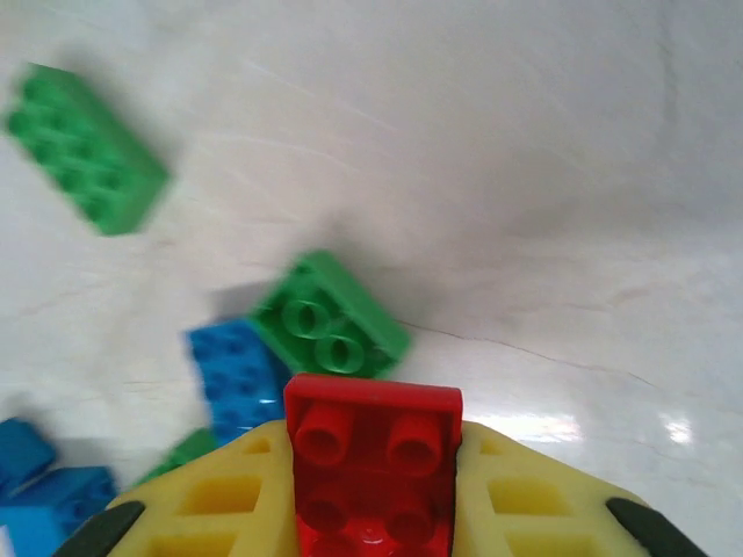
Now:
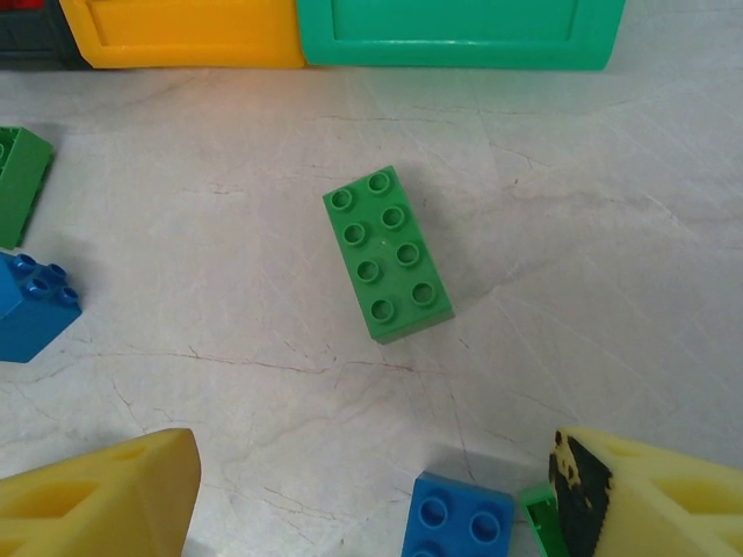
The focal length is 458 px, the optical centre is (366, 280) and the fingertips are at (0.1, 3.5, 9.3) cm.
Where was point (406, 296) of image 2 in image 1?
[104, 188]
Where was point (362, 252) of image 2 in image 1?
[54, 167]
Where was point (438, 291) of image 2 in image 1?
[126, 172]
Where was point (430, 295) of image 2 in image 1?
[121, 178]
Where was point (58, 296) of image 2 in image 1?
out of view
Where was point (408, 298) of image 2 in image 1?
[107, 190]
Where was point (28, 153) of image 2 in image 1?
out of view
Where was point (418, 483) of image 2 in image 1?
[188, 335]
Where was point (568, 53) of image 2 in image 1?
out of view
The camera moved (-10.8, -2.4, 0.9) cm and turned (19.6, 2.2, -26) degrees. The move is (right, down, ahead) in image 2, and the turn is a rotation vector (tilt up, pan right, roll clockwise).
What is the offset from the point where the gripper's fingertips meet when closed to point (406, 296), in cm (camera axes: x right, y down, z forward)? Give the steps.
Same point in image 1: (104, 188)
Lens distortion: small
Without the rotation = (104, 188) rotated by (-19.6, -2.2, 26) degrees = (126, 234)
Disparity in x = 126 - 406 = -280 px
Pixels from centre = 126 - 366 = -240 px
Depth = (focal length × move right - pixels from centre × move ahead) / disparity = (458 × (-10.8) - (-240) × 0.9) / (-280) = (-4946.4 - (-216)) / (-280) = -4730.4 / (-280) = 16.9 cm
Right of the camera = (x - centre x) × depth / focal length = (406 - 366) × 16.9 / 458 = 1.5 cm
Down from the camera = (y - centre y) × depth / focal length = (296 - 280) × 16.9 / 458 = 0.6 cm
Offset = (right, down, depth) - fingertips = (1.5, 0.6, 16.9) - (0.1, 3.5, 9.3) = (1.4, -2.9, 7.6) cm
Between the fingers? no
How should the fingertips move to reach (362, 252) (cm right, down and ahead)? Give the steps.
Same point in image 1: (54, 167)
Lens distortion: small
Without the rotation = (54, 167) rotated by (-19.6, -2.2, 26) degrees = (96, 197)
Disparity in x = 96 - 362 = -266 px
Pixels from centre = 96 - 366 = -270 px
Depth = (focal length × move right - pixels from centre × move ahead) / disparity = (458 × (-10.8) - (-270) × 0.9) / (-266) = (-4946.4 - (-243)) / (-266) = -4703.4 / (-266) = 17.7 cm
Right of the camera = (x - centre x) × depth / focal length = (362 - 366) × 17.7 / 458 = -0.2 cm
Down from the camera = (y - centre y) × depth / focal length = (252 - 280) × 17.7 / 458 = -1.1 cm
Offset = (right, down, depth) - fingertips = (-0.2, -1.1, 17.7) - (0.1, 3.5, 9.3) = (-0.3, -4.6, 8.4) cm
Between the fingers? no
